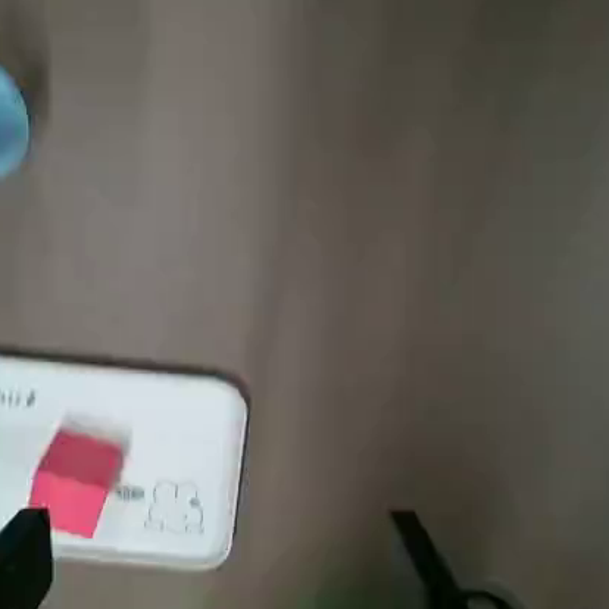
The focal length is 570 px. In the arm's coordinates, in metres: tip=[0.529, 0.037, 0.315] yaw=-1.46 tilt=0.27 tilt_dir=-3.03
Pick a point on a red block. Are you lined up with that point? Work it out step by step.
Red block: pixel (78, 469)
Going straight down, the gripper lands at: (248, 243)
Gap right in the image ~ -0.144 m
Gap up in the image ~ -0.184 m
Image right, in the arm's axes = (cos(yaw), sin(yaw)) = (cos(-1.46), sin(-1.46)) = (0.111, -0.994)
Image up, in the arm's axes = (-sin(yaw), cos(yaw)) = (0.994, 0.111)
Move = gap right * image right + gap up * image up = -0.144 * (0.111, -0.994) + (-0.184) * (0.994, 0.111) = (-0.199, 0.123) m
New position = tip + move = (0.529, 0.037) + (-0.199, 0.123) = (0.330, 0.160) m
Distance to move = sqrt((-0.199)**2 + 0.123**2) = 0.234 m
Lined up (within 0.02 m)? 0.234 >= 0.02, so no
